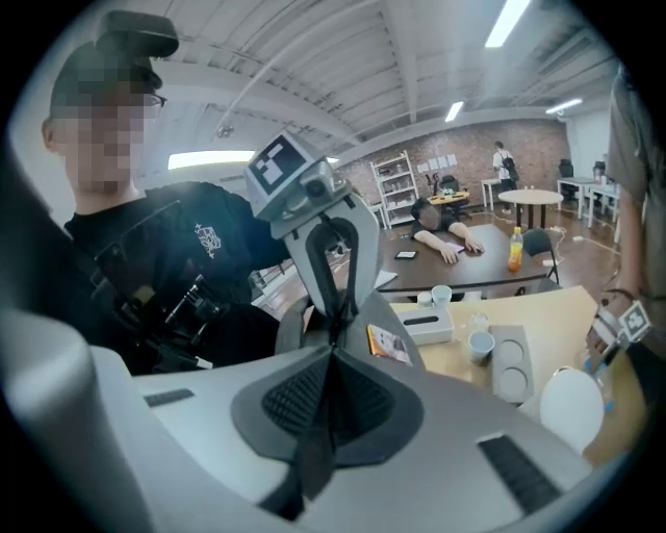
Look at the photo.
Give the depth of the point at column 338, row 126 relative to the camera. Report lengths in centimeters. Maybe 261.3 centimeters.
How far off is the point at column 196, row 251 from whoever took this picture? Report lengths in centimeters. Its depth is about 21.9 centimeters.
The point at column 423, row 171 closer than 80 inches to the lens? nope
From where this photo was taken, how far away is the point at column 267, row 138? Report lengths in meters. 2.370 meters from the camera.
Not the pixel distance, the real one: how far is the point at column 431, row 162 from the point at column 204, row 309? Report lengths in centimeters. 490.7 centimeters or so.
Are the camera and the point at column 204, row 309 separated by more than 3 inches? yep
